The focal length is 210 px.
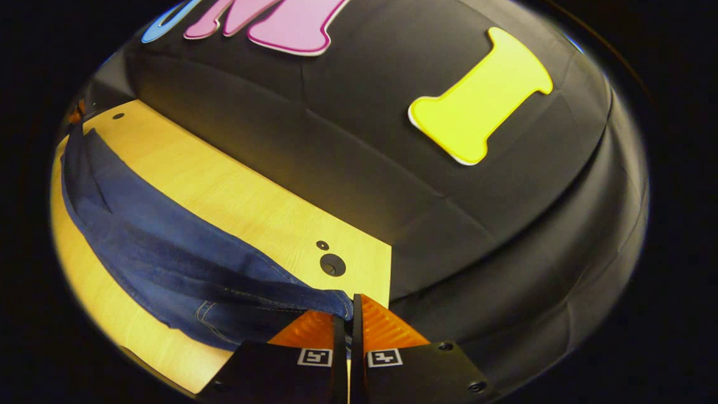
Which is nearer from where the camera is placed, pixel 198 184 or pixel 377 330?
pixel 377 330

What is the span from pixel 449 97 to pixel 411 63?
2.92 inches

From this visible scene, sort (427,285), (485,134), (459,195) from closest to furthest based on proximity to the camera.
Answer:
(485,134) → (459,195) → (427,285)

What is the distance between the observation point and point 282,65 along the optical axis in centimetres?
23.8

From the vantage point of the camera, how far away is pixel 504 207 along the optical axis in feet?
1.093

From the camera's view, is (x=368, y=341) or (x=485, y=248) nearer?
(x=368, y=341)

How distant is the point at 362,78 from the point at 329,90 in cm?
5.6

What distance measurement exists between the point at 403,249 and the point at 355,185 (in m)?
0.223

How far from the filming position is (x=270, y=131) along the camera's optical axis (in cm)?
32.1

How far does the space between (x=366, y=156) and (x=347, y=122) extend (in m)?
0.071

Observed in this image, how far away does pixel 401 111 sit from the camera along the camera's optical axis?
265 mm

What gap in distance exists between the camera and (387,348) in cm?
6.4

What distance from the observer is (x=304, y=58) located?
0.226m

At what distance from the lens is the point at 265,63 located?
9.30 inches

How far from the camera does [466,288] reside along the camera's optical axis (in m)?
0.435

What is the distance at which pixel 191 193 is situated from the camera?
277 mm

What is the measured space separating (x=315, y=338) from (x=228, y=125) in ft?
1.431

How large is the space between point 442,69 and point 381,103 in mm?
113

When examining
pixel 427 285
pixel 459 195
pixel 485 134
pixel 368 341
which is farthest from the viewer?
pixel 427 285

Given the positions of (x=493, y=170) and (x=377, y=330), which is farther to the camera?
(x=493, y=170)

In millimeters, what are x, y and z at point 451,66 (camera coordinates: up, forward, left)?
(209, 193, -131)

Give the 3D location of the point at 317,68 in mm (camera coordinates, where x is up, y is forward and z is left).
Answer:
(231, 238, 59)

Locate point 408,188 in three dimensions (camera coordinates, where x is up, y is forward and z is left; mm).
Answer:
(27, 352, -89)
